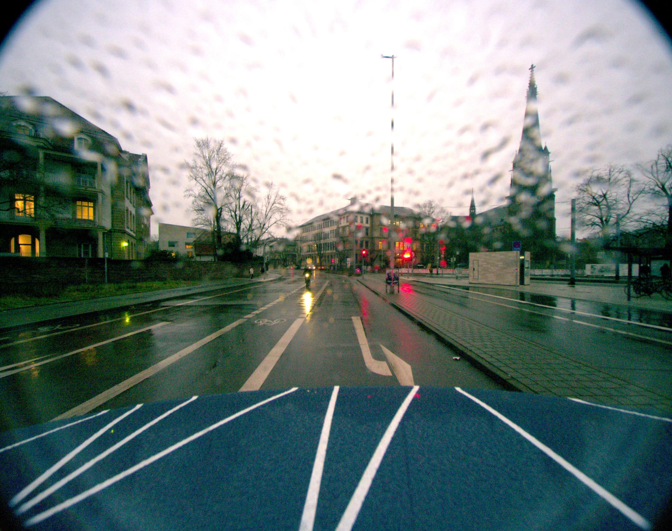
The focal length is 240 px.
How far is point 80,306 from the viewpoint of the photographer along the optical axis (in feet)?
33.0

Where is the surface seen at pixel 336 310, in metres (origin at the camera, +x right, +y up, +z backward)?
(-0.01, -1.61, -8.93)

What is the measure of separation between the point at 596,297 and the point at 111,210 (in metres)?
47.9

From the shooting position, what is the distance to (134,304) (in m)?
11.1

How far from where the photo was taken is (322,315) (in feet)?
27.1

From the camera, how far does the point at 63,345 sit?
18.3ft

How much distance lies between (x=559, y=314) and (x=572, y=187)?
57.5m

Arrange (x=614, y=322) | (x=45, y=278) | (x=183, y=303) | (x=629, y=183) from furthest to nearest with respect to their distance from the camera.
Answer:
(x=629, y=183)
(x=45, y=278)
(x=183, y=303)
(x=614, y=322)

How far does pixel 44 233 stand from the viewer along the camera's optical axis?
25.7m

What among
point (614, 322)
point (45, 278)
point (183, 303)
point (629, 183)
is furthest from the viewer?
point (629, 183)

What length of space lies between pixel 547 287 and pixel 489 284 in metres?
3.84

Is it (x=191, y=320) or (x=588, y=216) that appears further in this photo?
(x=588, y=216)

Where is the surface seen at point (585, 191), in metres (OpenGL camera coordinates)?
(48.86, 14.97, -46.47)

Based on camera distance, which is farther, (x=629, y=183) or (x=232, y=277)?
(x=629, y=183)

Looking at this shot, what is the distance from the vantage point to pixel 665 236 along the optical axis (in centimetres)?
3567

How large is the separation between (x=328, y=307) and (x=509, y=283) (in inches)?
659

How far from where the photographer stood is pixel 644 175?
40434 mm

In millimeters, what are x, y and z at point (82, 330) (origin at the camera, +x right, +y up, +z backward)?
(-7461, -1837, -6907)

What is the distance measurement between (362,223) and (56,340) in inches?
3044

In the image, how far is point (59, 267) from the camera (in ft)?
64.4

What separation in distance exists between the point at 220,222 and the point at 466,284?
3648cm

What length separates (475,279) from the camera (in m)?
20.9

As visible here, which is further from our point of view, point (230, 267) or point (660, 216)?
point (660, 216)
